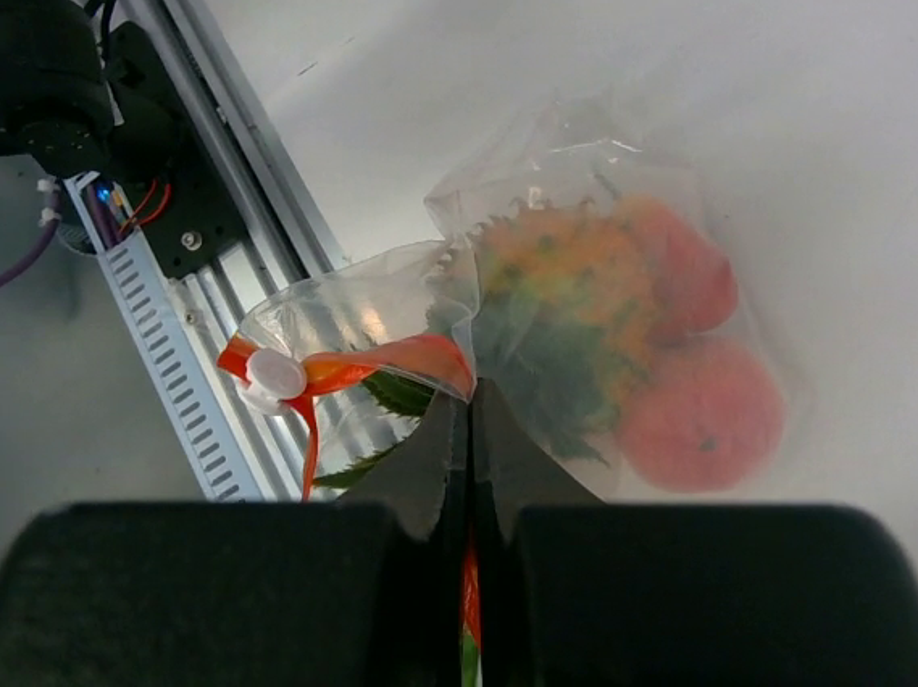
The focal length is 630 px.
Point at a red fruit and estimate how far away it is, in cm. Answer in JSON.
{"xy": [702, 424], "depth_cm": 36.3}
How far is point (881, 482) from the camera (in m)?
0.339
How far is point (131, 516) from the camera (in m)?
0.034
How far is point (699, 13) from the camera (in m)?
0.382
